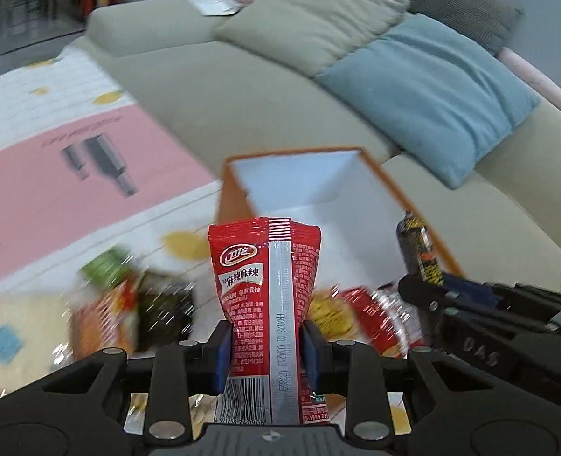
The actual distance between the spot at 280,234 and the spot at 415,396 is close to 105mm.
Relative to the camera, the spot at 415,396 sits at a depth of 80mm.
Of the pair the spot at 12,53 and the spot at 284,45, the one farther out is the spot at 12,53.
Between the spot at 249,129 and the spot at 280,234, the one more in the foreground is the spot at 280,234.
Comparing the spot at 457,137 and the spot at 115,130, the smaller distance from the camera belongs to the spot at 115,130.
